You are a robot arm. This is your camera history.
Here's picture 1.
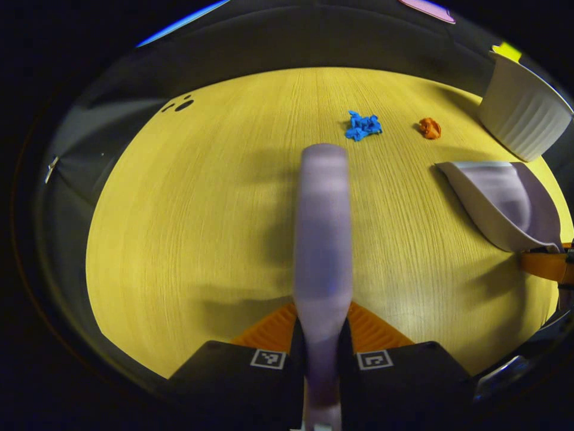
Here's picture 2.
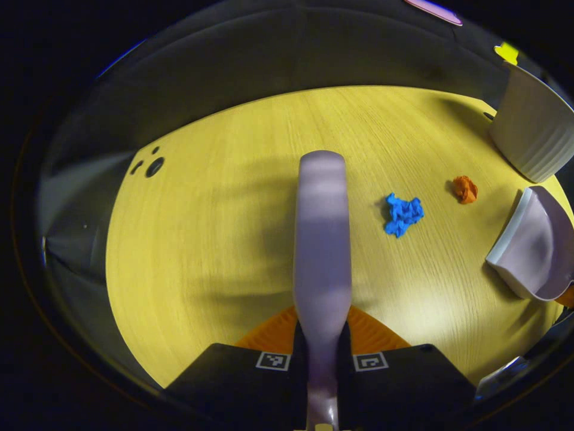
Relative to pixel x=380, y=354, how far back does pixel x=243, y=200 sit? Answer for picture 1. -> By about 141 mm.
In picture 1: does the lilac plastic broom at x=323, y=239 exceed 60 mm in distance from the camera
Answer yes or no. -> Yes.
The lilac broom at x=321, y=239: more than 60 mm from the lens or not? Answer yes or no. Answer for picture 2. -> Yes.
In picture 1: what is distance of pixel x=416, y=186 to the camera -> I'd say 168 mm.
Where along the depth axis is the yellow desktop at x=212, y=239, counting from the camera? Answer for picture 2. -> I'd estimate 215 mm.
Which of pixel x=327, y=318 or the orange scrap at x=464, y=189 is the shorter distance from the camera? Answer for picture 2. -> Pixel x=327, y=318 is closest.
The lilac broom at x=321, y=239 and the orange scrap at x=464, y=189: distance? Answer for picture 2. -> roughly 202 mm
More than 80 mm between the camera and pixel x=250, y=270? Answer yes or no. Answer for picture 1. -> Yes.
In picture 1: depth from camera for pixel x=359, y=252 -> Its depth is about 155 mm.
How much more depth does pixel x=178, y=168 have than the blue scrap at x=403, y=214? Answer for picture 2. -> The gap is 127 mm.
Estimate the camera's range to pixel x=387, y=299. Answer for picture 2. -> 148 mm or so.
